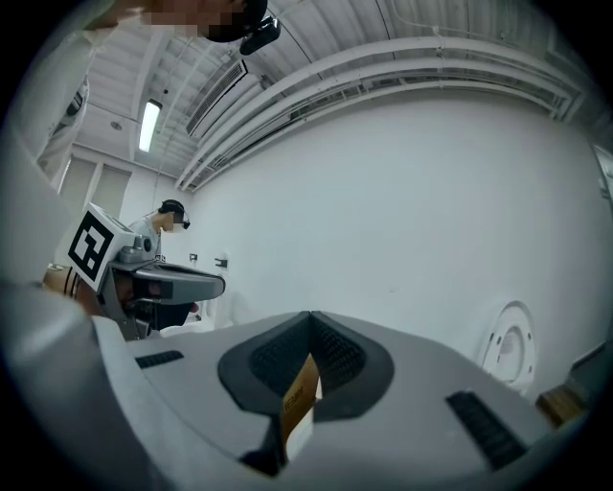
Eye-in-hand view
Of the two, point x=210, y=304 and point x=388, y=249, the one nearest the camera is point x=388, y=249.
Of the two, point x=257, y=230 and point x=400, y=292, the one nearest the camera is point x=400, y=292.
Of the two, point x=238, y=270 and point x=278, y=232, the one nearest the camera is point x=278, y=232.
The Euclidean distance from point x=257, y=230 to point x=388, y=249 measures 1.1m.
